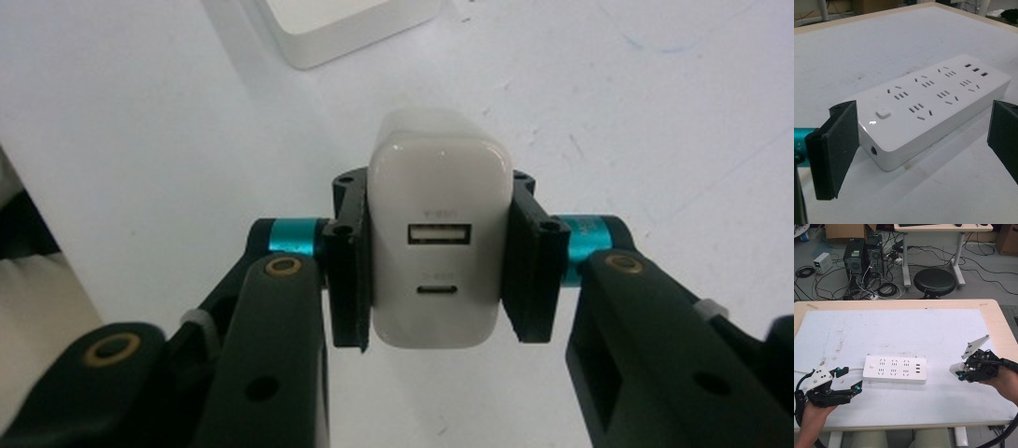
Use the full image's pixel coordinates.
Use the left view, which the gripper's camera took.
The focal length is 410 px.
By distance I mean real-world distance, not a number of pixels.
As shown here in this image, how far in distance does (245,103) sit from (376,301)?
5.55 inches

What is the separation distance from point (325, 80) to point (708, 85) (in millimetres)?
218

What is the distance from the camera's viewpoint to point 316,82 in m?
0.20

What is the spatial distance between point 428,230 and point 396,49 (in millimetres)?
149

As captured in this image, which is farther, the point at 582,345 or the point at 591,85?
the point at 591,85

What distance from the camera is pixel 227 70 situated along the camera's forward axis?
0.654ft

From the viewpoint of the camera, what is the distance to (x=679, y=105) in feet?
0.75

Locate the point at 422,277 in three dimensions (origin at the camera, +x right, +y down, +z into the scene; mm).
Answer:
(6, 13, 100)

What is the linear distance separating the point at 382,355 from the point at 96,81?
0.614ft

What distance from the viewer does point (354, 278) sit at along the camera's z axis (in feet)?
0.27

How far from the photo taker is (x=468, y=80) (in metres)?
0.21

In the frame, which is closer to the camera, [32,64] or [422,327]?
[422,327]

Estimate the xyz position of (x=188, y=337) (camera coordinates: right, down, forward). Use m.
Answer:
(-0.034, 0.019, 0.066)

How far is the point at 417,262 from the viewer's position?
0.323 ft

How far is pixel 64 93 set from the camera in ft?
0.62

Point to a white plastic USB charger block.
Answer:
(431, 245)

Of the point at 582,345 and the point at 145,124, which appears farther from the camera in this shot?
the point at 145,124

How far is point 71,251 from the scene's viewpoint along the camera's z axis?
17.9cm
